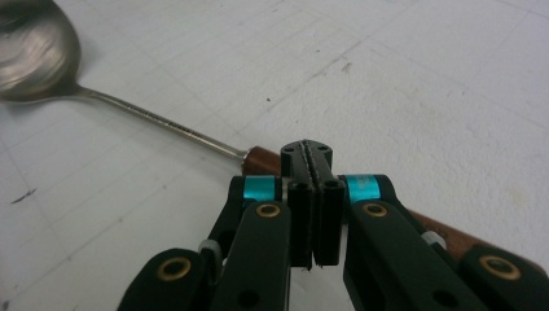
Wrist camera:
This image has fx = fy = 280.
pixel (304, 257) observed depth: 8 centimeters
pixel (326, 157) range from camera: 9 centimeters
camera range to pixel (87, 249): 12 centimeters
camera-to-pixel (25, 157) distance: 15 centimeters
